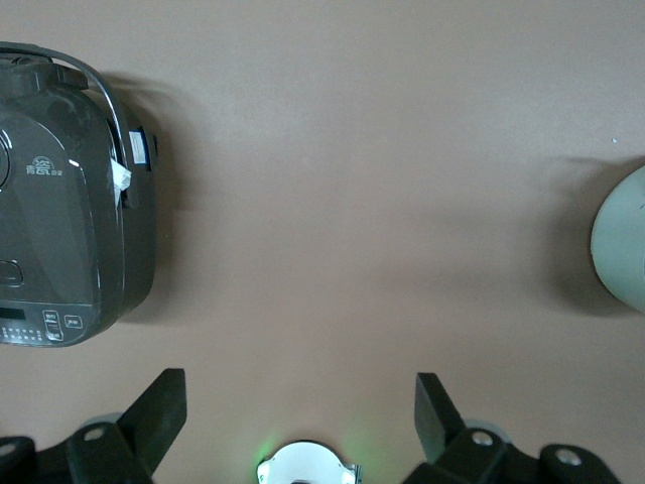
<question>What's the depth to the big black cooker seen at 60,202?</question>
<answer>0.452 m</answer>
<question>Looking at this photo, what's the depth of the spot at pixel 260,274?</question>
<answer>0.669 m</answer>
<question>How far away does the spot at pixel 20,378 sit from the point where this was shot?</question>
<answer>0.741 m</answer>
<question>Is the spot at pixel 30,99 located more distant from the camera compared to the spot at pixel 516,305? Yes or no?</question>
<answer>No</answer>
